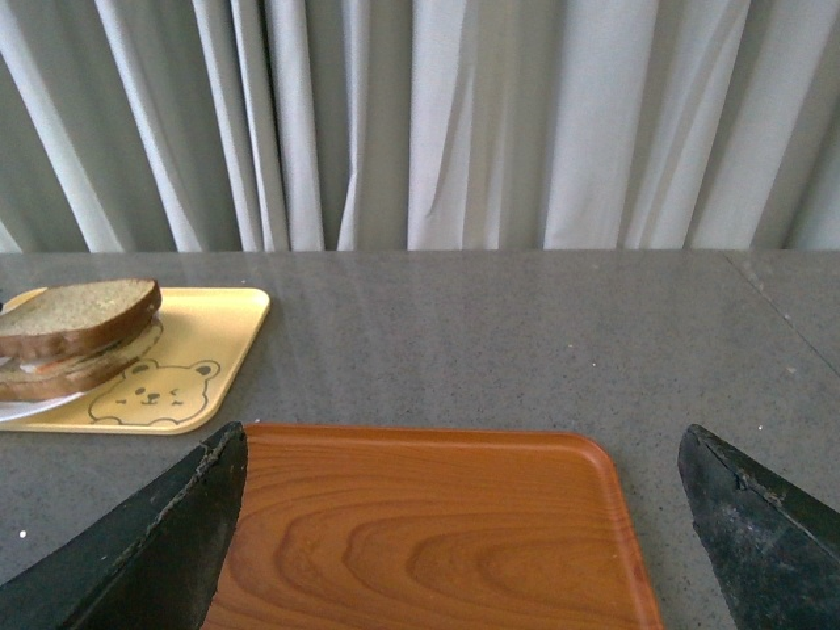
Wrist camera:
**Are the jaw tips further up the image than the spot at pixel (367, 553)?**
Yes.

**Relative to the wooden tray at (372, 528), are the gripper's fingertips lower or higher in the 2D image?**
In the 2D image, the gripper's fingertips appear higher than the wooden tray at (372, 528).

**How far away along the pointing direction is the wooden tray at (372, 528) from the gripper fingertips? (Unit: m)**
The remaining forward travel before the fingers are even with the wooden tray at (372, 528) is 0.158 meters.

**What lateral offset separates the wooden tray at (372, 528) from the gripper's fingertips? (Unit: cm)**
The side offset from the fingertips to the wooden tray at (372, 528) works out to 4.1 centimeters to the left.

